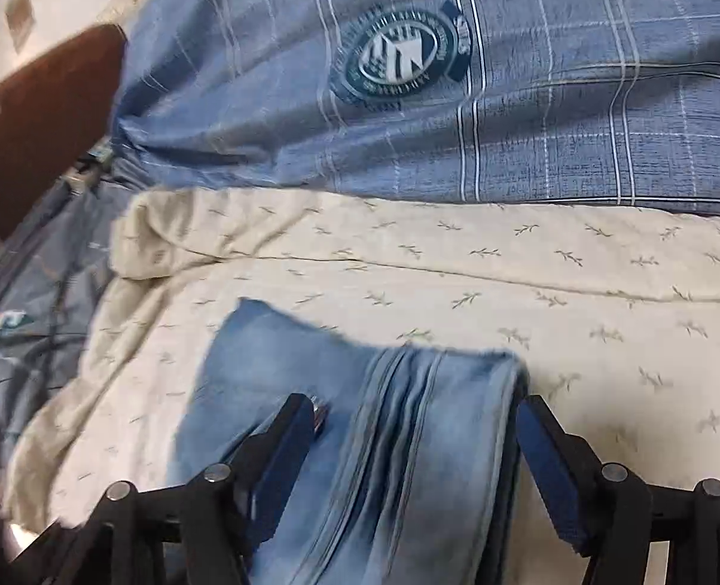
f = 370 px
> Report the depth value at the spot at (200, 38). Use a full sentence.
The distance from the camera to the spot at (200, 38) is 40.7 centimeters.
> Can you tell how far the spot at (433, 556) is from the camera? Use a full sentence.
Measured from the camera, the spot at (433, 556) is 12.3 centimeters away.
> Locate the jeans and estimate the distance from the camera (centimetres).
(382, 453), 16.3 centimeters
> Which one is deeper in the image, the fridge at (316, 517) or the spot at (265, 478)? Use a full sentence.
The camera can't see the fridge from here.
